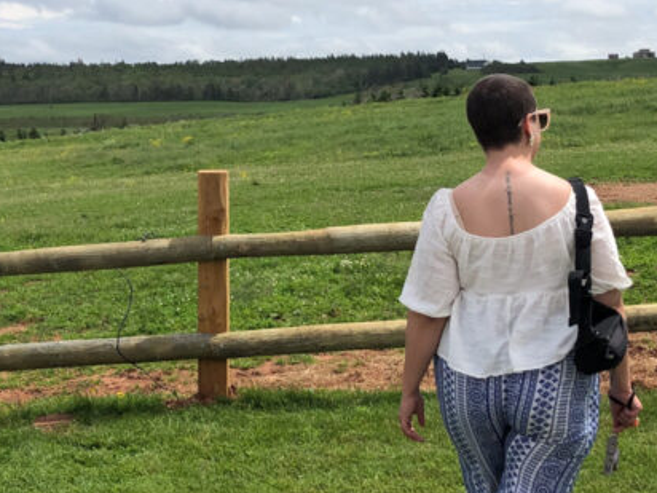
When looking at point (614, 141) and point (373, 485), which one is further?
point (614, 141)

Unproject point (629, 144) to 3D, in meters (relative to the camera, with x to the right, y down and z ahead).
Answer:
(6.57, -2.27, 22.93)

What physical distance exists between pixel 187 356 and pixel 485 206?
3.80 m

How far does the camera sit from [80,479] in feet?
19.1

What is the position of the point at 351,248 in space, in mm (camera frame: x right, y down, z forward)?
(137, 3, 6449)

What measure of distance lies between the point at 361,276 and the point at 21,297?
377 cm

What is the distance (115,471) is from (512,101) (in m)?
3.62

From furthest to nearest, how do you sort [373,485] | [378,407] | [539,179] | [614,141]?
[614,141], [378,407], [373,485], [539,179]

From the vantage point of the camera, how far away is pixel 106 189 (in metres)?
21.4

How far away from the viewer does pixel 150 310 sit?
10.4 m

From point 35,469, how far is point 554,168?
14.4 meters

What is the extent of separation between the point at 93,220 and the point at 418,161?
8.42 meters

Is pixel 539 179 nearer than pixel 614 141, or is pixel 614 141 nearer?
pixel 539 179

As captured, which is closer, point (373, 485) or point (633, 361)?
point (373, 485)

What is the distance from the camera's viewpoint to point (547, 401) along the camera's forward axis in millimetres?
3435

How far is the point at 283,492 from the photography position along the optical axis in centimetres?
553

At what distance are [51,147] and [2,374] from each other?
2753 cm

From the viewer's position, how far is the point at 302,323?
9.60m

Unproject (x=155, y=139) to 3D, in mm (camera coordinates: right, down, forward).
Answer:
(-5588, -3448, 32897)

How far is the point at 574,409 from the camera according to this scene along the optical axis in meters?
3.47

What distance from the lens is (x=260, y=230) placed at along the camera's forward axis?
535 inches

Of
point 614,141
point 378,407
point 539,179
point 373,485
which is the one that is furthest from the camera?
point 614,141

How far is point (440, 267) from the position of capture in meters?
3.47
